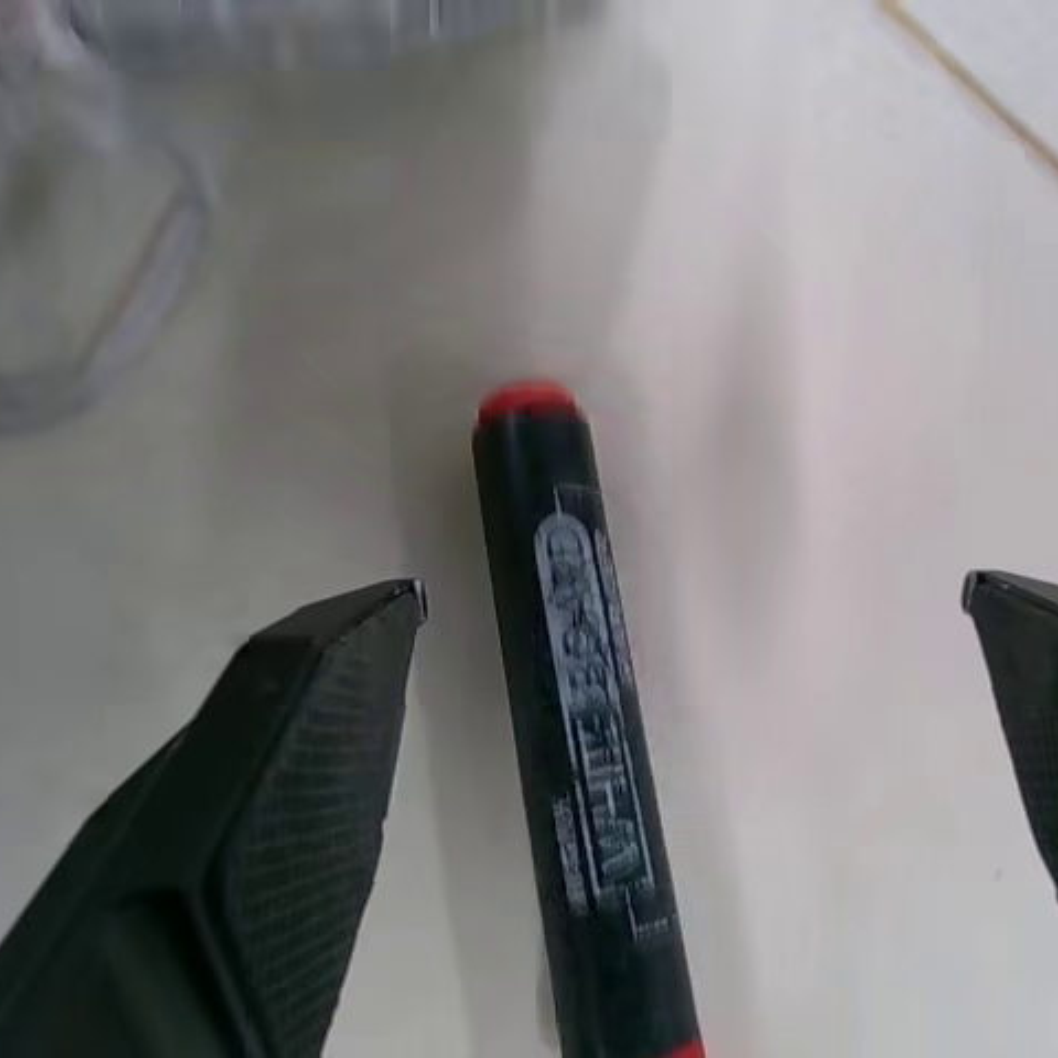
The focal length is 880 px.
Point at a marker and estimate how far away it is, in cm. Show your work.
Position in the image: (620, 979)
Edges: (516, 737), (639, 715)
Apparent span = sqrt((639 - 516)^2 + (737 - 715)^2) = 125 px
Real span: about 1.8 cm
Distance from the camera = focal length * real span / apparent span = 880 * 1.8 / 125 = 12.7 cm
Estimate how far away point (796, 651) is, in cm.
15.0
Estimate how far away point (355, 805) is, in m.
0.08
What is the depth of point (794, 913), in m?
0.14
